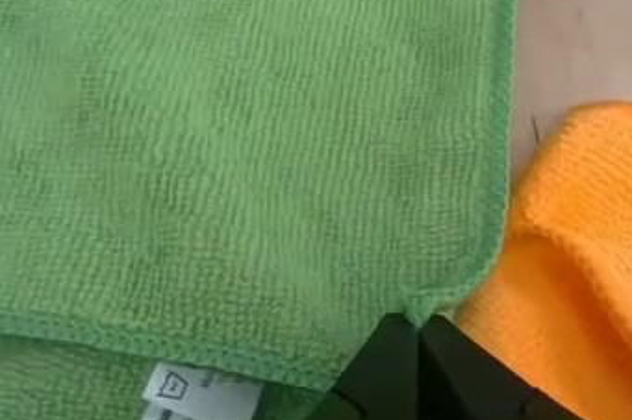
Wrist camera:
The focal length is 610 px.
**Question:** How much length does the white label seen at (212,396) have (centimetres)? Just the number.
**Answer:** 2.0

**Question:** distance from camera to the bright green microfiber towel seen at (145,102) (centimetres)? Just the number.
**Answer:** 13.3

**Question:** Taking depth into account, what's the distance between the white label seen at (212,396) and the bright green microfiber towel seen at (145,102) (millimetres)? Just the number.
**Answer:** 66

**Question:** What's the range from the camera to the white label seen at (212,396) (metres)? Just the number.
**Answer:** 0.115

